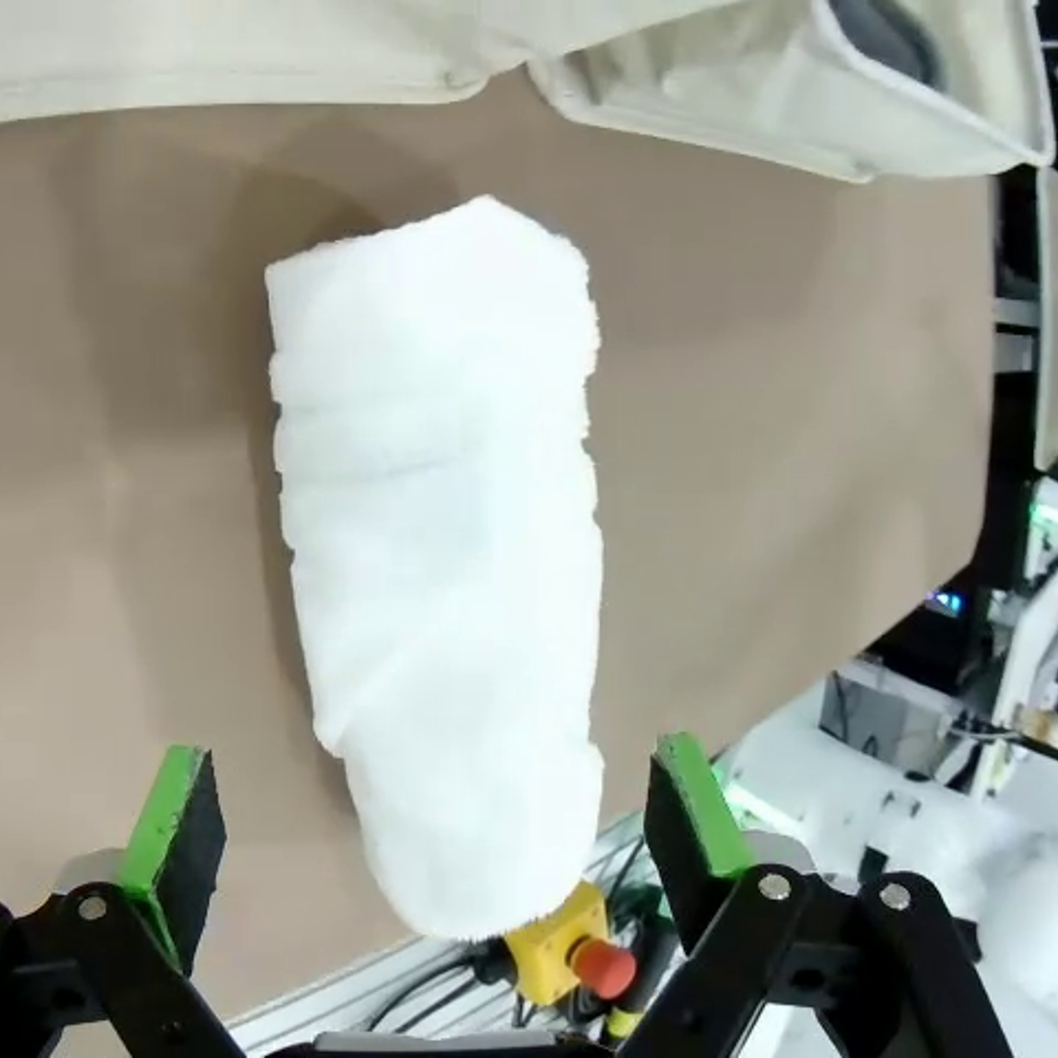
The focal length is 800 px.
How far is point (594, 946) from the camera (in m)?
0.528
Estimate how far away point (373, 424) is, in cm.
18.7
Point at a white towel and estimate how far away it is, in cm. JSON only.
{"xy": [435, 554], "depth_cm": 19.5}
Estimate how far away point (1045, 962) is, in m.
0.395
